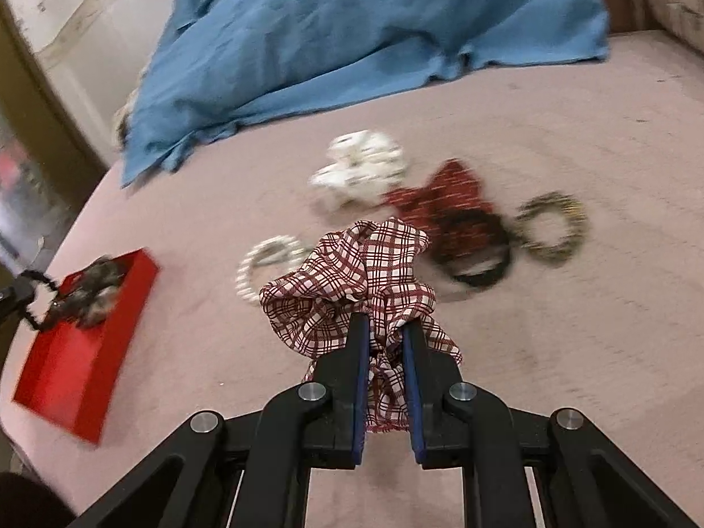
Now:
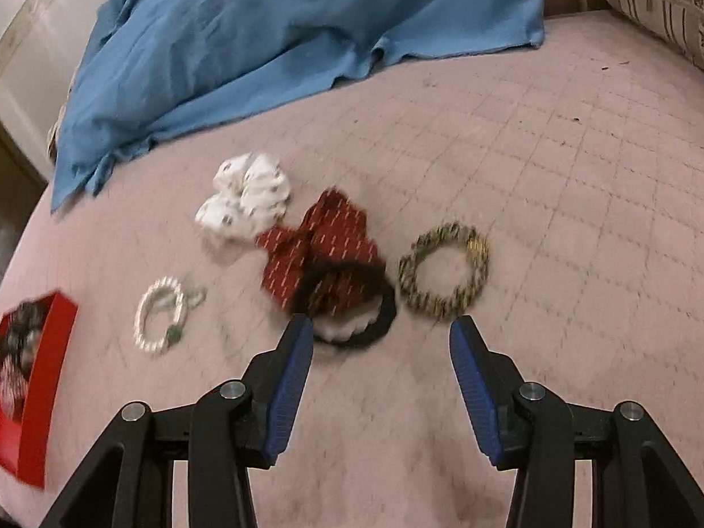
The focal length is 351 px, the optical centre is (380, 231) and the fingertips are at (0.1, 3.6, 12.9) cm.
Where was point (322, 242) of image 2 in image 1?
[450, 199]
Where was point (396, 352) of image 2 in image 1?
[516, 289]
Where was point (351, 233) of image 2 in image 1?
[473, 194]
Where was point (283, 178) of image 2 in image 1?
[400, 152]
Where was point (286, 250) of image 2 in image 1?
[414, 207]
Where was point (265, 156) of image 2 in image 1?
[380, 134]
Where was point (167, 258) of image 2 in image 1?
[273, 221]
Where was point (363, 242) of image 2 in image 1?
[485, 201]
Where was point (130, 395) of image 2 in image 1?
[226, 348]
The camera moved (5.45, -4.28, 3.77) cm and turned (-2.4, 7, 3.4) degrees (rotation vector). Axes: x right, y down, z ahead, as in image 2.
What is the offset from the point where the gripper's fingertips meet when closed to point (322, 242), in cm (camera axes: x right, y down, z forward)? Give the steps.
In image 1: (450, 199)
Lens distortion: small
With the camera's turn undone = (450, 199) rotated by (2.4, -7, -3.4) degrees = (404, 182)
Parallax in x = 404 - 322 = 82 px
Pixels from centre = 404 - 380 = 24 px
Depth = (focal length × move right - pixels from centre × move ahead) / parallax = (351 × 5.45 - 24 × 3.77) / 82 = (1912.95 - 90.48) / 82 = 1822.47 / 82 = 22.2 cm
Right of the camera = (x - centre x) × depth / focal length = (322 - 380) × 22.2 / 351 = -3.7 cm
Down from the camera = (y - centre y) × depth / focal length = (242 - 231) × 22.2 / 351 = 0.7 cm
Offset = (right, down, depth) - fingertips = (-3.7, 0.7, 22.2) - (0.1, 3.6, 12.9) = (-3.8, -2.9, 9.3) cm
Between the fingers? no
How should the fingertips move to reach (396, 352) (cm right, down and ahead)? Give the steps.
In image 1: (516, 289)
Lens distortion: small
With the camera's turn undone = (516, 289) rotated by (2.4, -7, -3.4) degrees = (471, 265)
Parallax in y = 265 - 352 = -87 px
Pixels from centre = 265 - 231 = 34 px
Depth = (focal length × move down - pixels from centre × move ahead) / parallax = (351 × (-4.28) - 34 × 3.77) / (-87) = (-1502.28 - 128.18) / (-87) = -1630.46 / (-87) = 18.7 cm
Right of the camera ≈ 0.9 cm
Down from the camera ≈ 6.7 cm
Offset = (right, down, depth) - fingertips = (0.9, 6.7, 18.7) - (0.1, 3.6, 12.9) = (0.8, 3.1, 5.8) cm
Between the fingers? no
